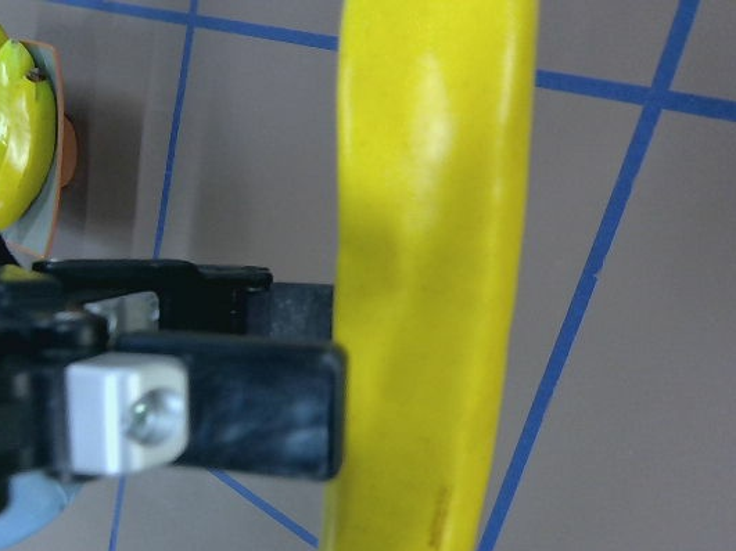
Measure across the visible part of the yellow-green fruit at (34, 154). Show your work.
Actual size ≈ 4.9 cm
Edges: (7, 146), (52, 159)
Size in the image = √((52 − 7)² + (159 − 146)²) = 47 px
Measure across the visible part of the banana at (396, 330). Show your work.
Actual size ≈ 3.6 cm
Edges: (334, 327), (508, 337)
Size in the image = √((508 − 334)² + (337 − 327)²) = 174 px
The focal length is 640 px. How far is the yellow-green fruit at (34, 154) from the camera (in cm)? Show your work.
Distance from the camera = focal length × actual size ÷ size in the image = 640 × 4.9 ÷ 47 = 66.7 cm
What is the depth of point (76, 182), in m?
0.71
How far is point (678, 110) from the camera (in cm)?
35.5
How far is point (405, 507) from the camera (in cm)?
13.5
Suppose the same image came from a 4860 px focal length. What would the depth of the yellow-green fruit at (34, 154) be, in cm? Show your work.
Distance from the camera = focal length × actual size ÷ size in the image = 4860 × 4.9 ÷ 47 = 506.7 cm
